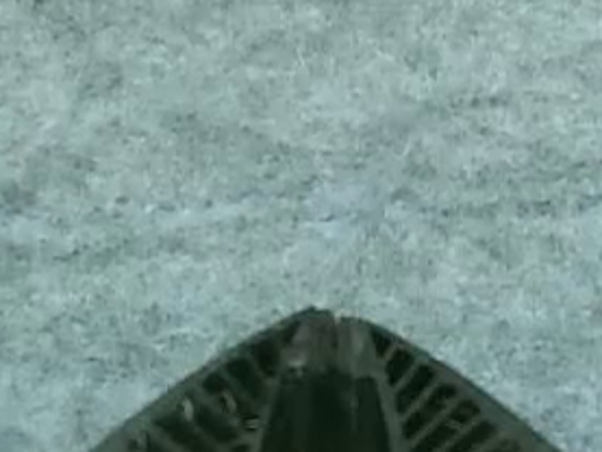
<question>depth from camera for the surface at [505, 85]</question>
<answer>~182 millimetres</answer>
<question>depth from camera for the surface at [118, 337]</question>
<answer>~175 millimetres</answer>
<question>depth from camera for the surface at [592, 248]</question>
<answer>~172 millimetres</answer>
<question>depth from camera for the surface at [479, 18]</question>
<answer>~186 millimetres</answer>
